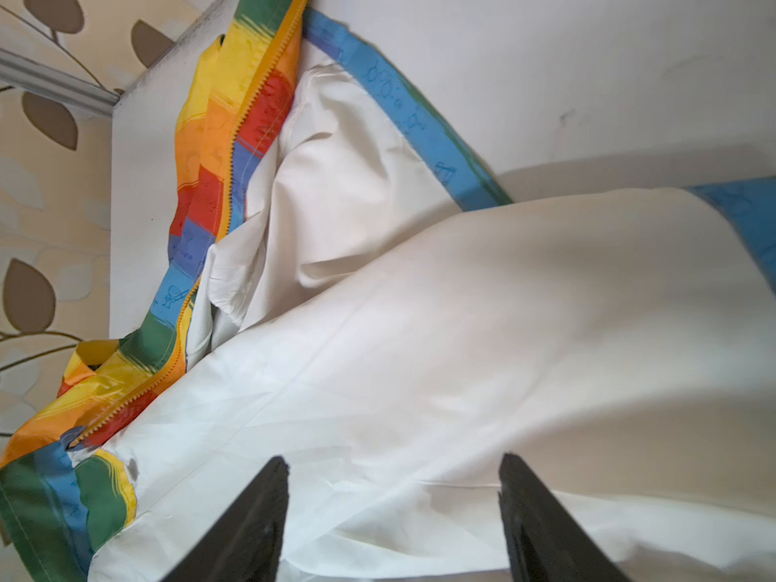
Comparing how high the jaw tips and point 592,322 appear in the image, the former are lower.
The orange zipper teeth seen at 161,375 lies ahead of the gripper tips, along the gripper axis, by 20.3 centimetres.
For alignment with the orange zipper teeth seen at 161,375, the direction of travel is left.
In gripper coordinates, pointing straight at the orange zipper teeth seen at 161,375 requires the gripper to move down.
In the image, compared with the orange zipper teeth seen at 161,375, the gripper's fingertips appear lower.
